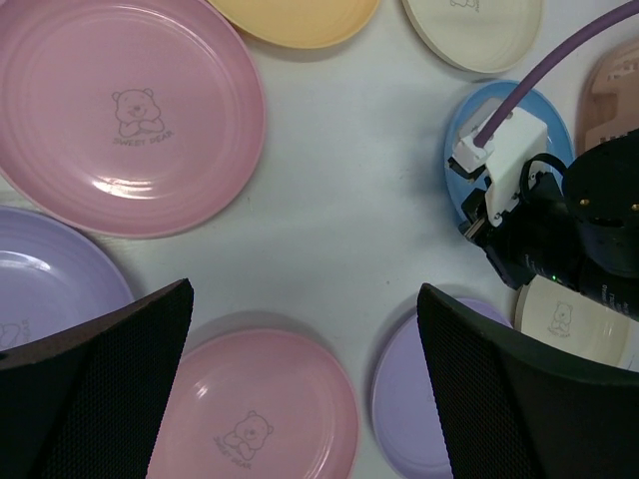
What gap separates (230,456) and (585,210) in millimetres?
325

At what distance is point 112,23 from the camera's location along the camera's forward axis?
29.9 cm

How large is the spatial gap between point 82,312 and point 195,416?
124mm

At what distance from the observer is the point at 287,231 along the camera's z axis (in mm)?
357

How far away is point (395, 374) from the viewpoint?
40.1cm

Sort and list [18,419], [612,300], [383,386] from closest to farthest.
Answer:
[18,419] → [612,300] → [383,386]

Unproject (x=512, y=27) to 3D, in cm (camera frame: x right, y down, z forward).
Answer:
(22.8, -25.2, 45.3)

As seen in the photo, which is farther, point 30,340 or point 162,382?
point 30,340

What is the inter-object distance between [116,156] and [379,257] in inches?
9.91

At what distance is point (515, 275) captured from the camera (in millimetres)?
318

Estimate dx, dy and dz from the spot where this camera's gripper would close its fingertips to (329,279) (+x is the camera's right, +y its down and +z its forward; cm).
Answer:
(1.7, 1.8, 22.4)

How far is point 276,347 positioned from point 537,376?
0.982 feet

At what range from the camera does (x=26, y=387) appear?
66 millimetres

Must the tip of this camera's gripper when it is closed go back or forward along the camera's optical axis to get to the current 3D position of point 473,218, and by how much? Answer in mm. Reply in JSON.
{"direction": "forward", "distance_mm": 151}

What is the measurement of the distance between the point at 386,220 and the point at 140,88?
9.83 inches

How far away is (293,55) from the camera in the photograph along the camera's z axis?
357 millimetres

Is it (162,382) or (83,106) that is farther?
(83,106)

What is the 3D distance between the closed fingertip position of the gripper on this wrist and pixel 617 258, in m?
0.17

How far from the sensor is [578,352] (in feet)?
1.66

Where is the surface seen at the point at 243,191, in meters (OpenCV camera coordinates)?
(-0.066, -0.045, 0.342)

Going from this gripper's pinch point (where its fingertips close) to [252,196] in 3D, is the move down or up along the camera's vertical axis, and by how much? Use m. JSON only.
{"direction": "up", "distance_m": 0.058}

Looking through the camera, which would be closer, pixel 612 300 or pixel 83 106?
pixel 612 300

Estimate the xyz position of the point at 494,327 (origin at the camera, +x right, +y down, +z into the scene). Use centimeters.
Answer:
(4.5, 2.2, 9.9)

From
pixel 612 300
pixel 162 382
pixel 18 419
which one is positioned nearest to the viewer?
pixel 18 419

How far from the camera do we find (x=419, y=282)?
41.2cm

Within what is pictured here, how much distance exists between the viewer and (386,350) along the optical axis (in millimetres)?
387

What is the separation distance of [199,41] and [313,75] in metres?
0.10
